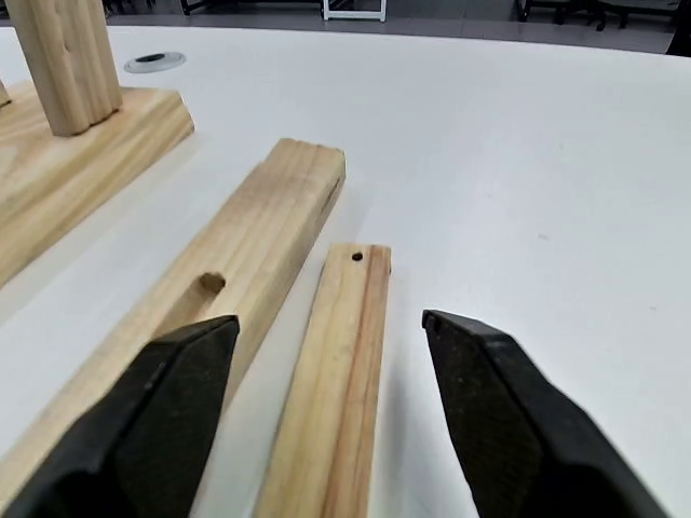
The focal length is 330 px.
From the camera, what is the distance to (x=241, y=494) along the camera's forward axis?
9.9 centimetres

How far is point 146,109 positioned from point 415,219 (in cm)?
18.2

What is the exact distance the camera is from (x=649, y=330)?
0.13 meters

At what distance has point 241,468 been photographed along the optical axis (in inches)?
4.05

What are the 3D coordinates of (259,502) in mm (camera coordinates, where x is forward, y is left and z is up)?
(88, 22, -58)

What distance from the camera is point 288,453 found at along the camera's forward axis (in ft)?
0.31

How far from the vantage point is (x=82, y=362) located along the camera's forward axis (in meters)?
0.13

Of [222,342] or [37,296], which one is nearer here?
[222,342]

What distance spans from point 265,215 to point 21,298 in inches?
4.50

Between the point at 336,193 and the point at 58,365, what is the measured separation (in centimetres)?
14.6

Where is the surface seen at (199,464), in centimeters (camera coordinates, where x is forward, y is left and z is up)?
(7.5, 3.2, -4.1)

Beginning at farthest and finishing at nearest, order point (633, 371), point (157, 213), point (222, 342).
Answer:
point (157, 213) → point (633, 371) → point (222, 342)

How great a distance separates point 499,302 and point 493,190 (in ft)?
0.26

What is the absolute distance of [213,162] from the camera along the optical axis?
0.21 meters

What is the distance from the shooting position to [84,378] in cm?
10.2

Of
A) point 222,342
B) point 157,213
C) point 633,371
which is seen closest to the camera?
point 222,342

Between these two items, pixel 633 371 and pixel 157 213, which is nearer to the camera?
pixel 633 371

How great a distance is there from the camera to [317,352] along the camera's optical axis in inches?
4.44

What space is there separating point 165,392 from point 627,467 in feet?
0.27

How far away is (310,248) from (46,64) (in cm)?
16.3

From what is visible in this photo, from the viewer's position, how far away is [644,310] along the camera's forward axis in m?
0.14

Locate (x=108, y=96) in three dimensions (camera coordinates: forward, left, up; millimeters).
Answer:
(192, 137, 112)

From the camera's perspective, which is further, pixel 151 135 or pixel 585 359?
pixel 151 135
